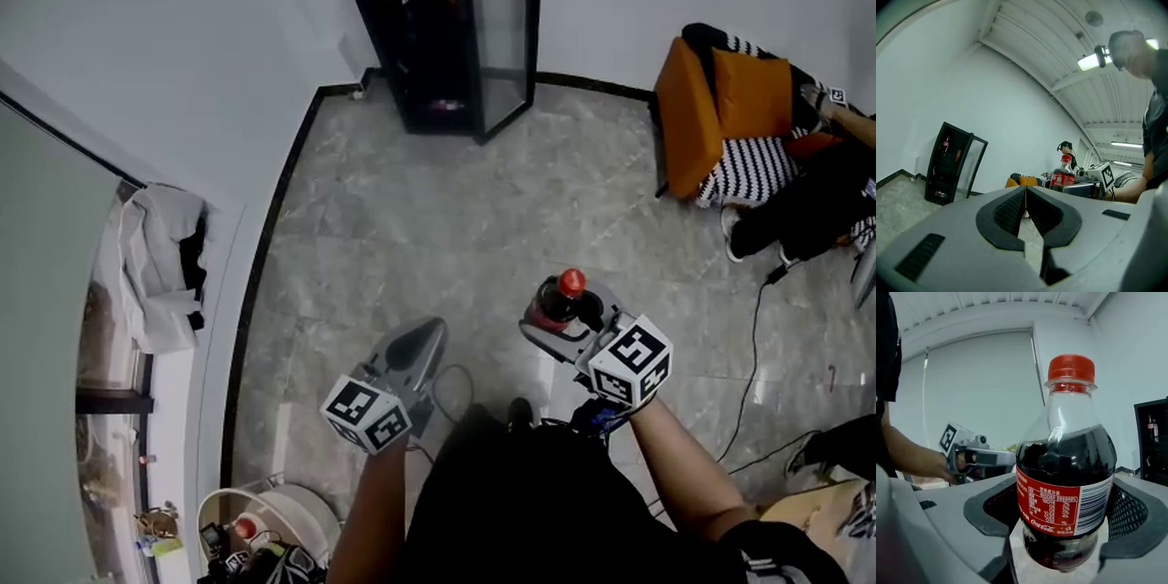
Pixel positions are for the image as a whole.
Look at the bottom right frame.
distance from camera to the cola bottle located at x=1065, y=484: 0.054 m
pixel x=960, y=458 depth estimate: 0.256 m
pixel x=1089, y=343 camera range: 1.156 m
depth reading for pixel x=1076, y=338: 1.164 m
pixel x=1011, y=458 distance from viewpoint: 0.223 m
pixel x=1021, y=429 camera distance: 1.471 m
direct distance pixel x=960, y=458–pixel x=1021, y=429: 1.232 m
